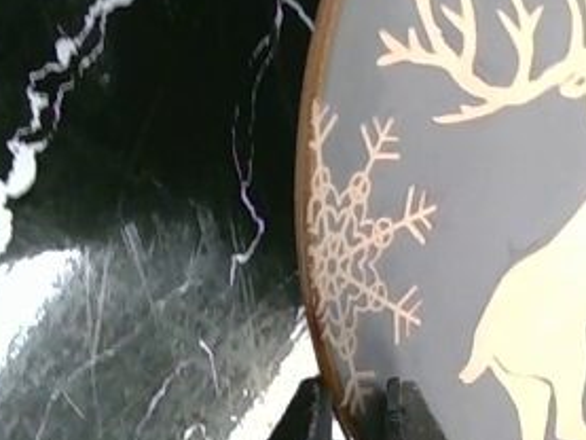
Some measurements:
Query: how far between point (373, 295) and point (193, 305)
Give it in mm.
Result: 64 mm
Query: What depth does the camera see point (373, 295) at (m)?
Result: 0.16 m
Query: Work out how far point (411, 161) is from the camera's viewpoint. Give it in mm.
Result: 160 mm
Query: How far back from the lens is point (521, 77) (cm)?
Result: 17 cm
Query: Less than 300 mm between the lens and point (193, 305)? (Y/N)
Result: Y
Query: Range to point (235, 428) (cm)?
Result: 22 cm
